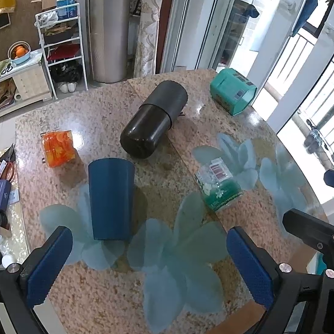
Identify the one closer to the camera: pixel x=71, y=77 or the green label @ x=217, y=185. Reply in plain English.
Pretty sure it's the green label @ x=217, y=185.
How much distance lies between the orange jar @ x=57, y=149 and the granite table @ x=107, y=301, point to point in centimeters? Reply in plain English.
Somewhere around 26.2 centimeters.
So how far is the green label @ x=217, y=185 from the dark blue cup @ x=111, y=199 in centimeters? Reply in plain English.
16.5 centimeters or so.
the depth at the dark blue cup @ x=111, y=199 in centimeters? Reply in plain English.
The depth is 24.7 centimeters.
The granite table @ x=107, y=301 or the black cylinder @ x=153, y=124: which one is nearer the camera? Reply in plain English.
The granite table, I think.
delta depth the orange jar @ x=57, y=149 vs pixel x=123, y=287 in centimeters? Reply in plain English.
The orange jar @ x=57, y=149 sits 3.7 centimeters further back.
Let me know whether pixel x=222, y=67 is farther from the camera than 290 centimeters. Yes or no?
no
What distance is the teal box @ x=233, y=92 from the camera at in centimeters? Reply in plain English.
Roughly 41.6 centimeters from the viewpoint.
